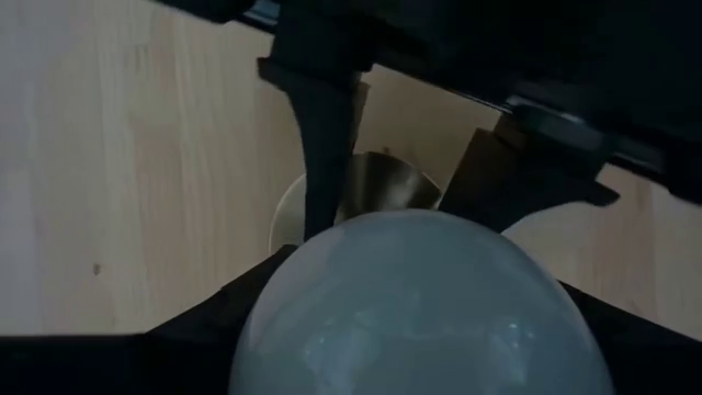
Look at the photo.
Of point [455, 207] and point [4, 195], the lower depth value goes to point [455, 207].
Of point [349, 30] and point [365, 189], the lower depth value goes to point [349, 30].
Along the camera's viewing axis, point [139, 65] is 18.1 centimetres out.
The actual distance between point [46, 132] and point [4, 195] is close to 3.9 centimetres.
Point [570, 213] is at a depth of 17.9 centimetres.
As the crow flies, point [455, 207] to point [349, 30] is 5.5 centimetres.
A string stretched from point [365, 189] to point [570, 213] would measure 10.5 centimetres.
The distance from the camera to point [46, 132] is 18.3 centimetres.
